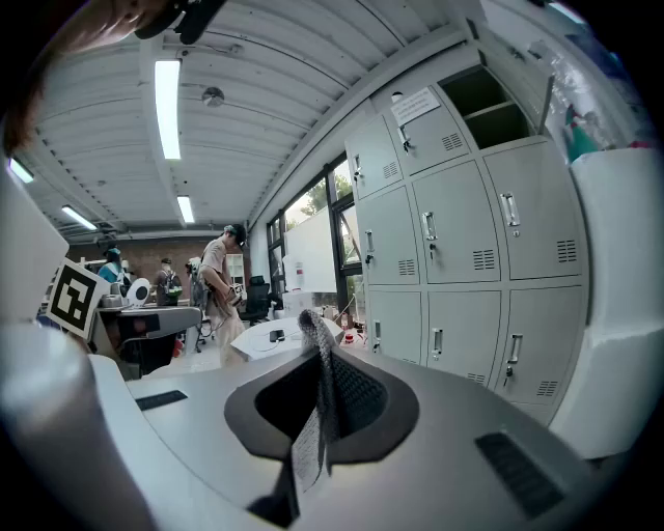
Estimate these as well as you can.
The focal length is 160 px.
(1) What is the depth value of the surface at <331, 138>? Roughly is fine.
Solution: 1.6 meters
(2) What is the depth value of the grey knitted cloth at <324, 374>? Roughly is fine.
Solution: 0.1 meters
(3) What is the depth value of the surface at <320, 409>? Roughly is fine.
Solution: 0.1 meters
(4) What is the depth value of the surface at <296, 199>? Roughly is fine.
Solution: 2.9 meters
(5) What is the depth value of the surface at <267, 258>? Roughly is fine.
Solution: 4.1 meters
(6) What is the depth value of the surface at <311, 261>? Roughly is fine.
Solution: 2.6 meters
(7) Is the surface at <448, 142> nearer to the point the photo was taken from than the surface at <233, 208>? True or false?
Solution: True
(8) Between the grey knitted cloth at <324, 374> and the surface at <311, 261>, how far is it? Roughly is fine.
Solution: 2.5 meters
